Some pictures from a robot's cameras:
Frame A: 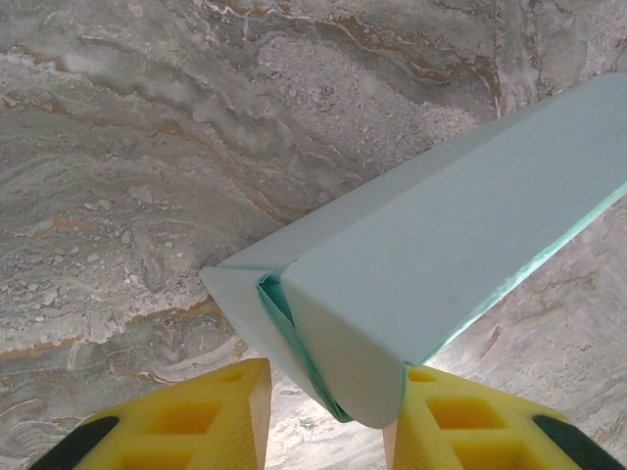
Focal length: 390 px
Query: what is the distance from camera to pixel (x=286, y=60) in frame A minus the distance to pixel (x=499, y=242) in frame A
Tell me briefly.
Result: About 11.8 centimeters.
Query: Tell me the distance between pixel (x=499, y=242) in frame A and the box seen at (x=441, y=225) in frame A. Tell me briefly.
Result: 1.4 centimeters or so.
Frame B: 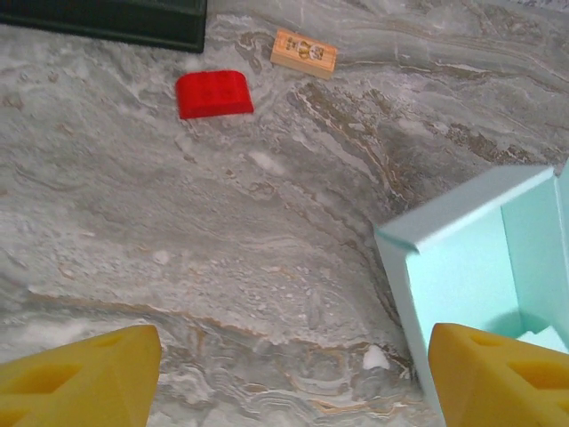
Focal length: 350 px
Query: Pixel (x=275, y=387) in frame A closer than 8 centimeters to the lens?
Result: Nope.
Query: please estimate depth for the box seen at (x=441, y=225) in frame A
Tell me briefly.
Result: Depth: 9.4 centimeters.
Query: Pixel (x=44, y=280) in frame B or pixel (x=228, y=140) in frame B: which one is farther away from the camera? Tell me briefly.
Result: Farther: pixel (x=228, y=140) in frame B
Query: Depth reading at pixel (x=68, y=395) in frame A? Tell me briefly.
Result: Close to 16.1 centimeters.
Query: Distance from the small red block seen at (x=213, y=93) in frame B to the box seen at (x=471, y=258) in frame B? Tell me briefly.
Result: Best guess: 23.5 centimeters.
